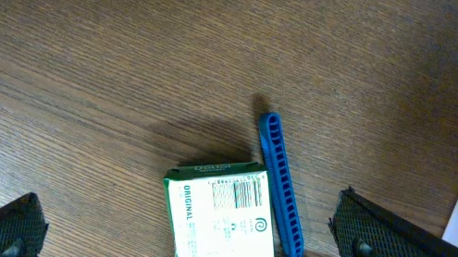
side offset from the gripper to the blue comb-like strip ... Right 4.6 cm
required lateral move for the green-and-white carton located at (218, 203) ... Right
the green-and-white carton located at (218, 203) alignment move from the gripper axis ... Right 1.5 cm; down 4.3 cm
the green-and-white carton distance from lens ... 15.4 cm
